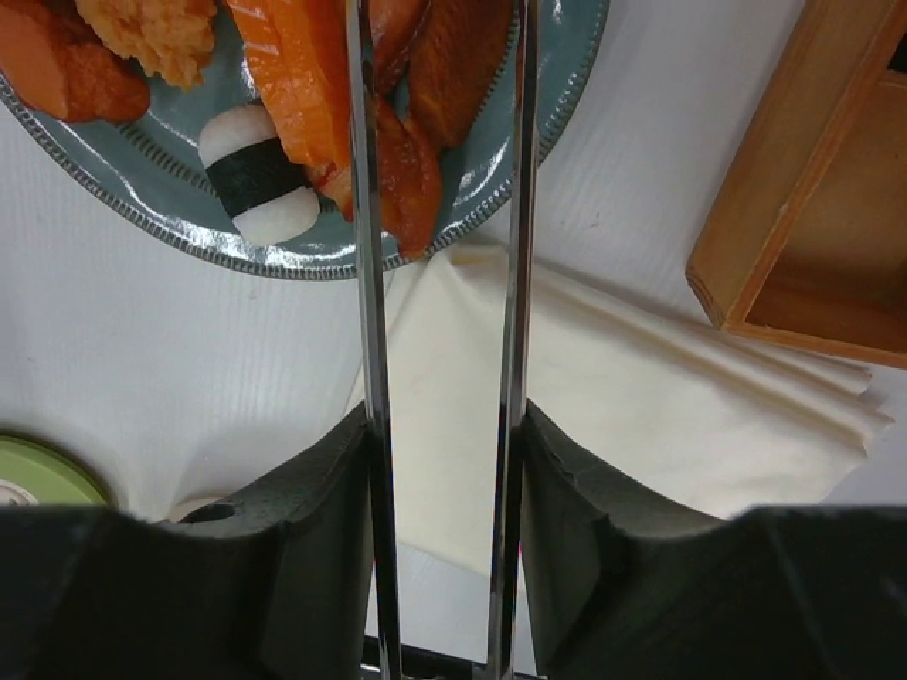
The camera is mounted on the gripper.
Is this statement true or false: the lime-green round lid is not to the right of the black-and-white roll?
True
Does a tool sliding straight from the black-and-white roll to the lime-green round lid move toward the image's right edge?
No
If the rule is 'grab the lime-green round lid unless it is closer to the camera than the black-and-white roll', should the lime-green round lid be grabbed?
Yes
